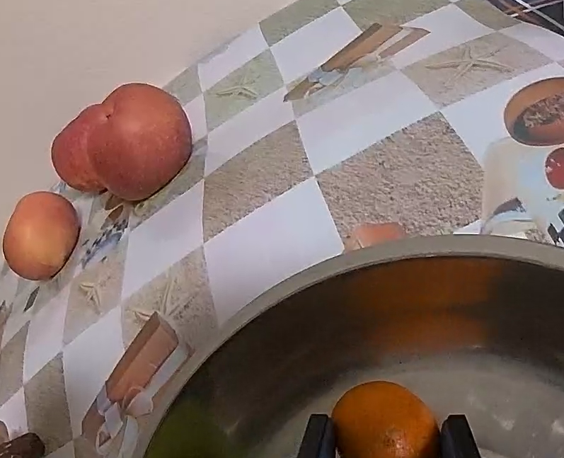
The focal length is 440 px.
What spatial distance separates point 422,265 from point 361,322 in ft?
0.098

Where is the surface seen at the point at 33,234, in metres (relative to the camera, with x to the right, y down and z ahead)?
(-0.198, -0.006, 0.305)

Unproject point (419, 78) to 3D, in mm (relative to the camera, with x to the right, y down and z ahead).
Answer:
(67, -81, 211)

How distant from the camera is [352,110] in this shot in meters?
0.222

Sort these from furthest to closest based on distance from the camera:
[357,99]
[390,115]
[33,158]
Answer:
1. [33,158]
2. [357,99]
3. [390,115]

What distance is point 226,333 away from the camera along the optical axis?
0.153m

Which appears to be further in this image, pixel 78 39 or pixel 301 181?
pixel 78 39

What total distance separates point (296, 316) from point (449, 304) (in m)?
0.052

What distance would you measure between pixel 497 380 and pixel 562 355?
0.023 m

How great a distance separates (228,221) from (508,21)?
0.671 ft

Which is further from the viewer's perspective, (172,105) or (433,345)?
(172,105)

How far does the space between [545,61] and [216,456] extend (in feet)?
0.755

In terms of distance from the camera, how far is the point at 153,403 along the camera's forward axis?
0.639ft

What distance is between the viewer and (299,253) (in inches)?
7.38

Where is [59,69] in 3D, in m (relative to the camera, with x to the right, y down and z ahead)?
(-0.225, -0.165, 0.371)

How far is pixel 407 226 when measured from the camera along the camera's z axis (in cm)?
16.8

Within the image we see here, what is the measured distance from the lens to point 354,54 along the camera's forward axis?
276 mm

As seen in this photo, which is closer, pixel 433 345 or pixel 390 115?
pixel 433 345

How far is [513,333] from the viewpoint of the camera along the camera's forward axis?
0.118 m

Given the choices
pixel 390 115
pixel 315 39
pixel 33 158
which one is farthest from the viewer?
pixel 33 158

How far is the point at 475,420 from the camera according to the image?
0.385ft

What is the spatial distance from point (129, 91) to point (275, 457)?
9.48 inches

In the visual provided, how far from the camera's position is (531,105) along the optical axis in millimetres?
164
